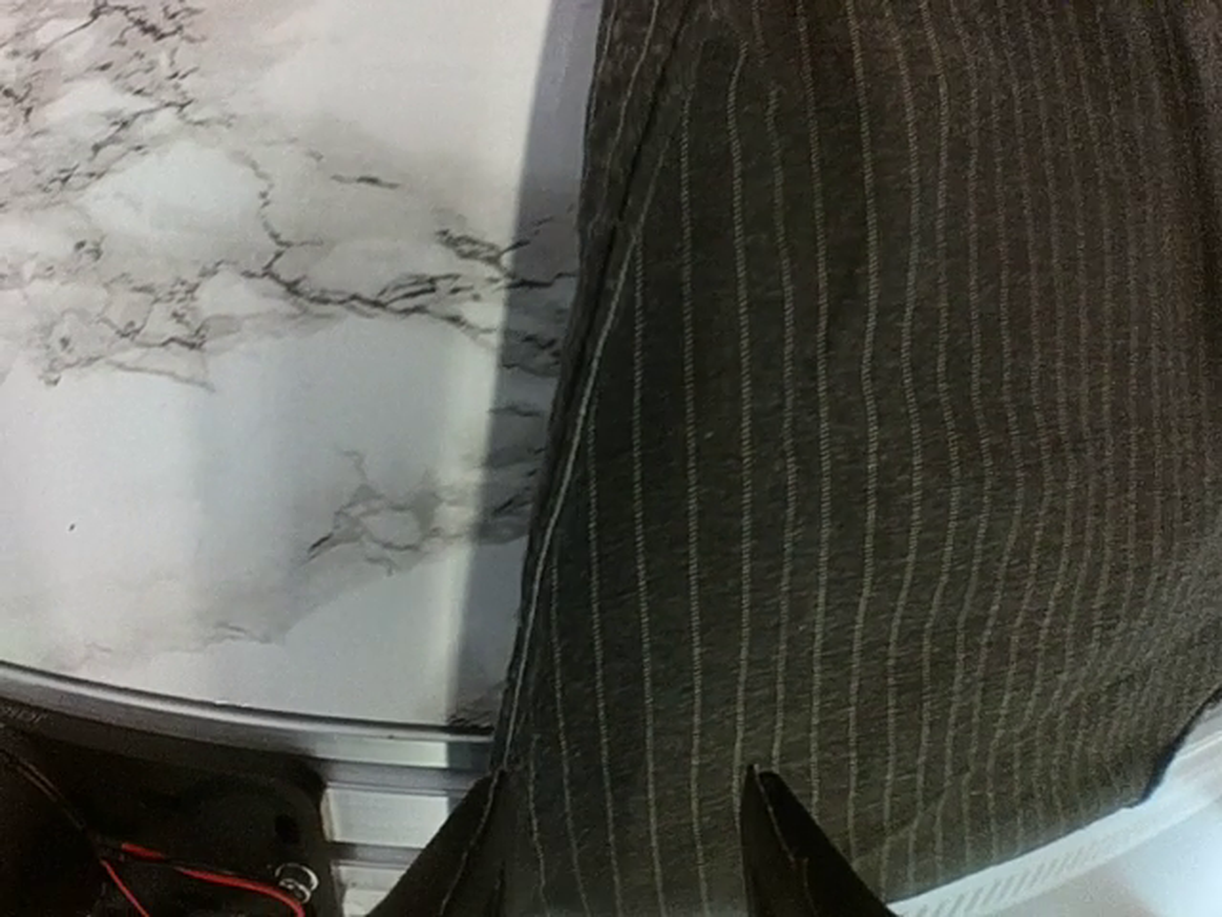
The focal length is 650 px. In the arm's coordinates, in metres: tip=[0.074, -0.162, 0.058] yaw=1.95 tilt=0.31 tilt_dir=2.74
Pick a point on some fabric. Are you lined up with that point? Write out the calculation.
Fabric: pixel (875, 543)
Going straight down, the gripper lands at: (582, 669)
Error right in the image: about 0.070 m
Error up in the image: about 0.024 m
Image right, in the arm's axes = (cos(yaw), sin(yaw)) = (cos(1.95), sin(1.95)) = (-0.370, 0.929)
Image up, in the arm's axes = (-sin(yaw), cos(yaw)) = (-0.929, -0.370)
Move = error right * image right + error up * image up = 0.070 * (-0.370, 0.929) + 0.024 * (-0.929, -0.370) = (-0.048, 0.056) m
New position = tip + move = (0.074, -0.162) + (-0.048, 0.056) = (0.026, -0.106) m
Distance to move = sqrt((-0.048)^2 + 0.056^2) = 0.074 m
Lined up (within 0.02 m)? 0.074 >= 0.02, so no
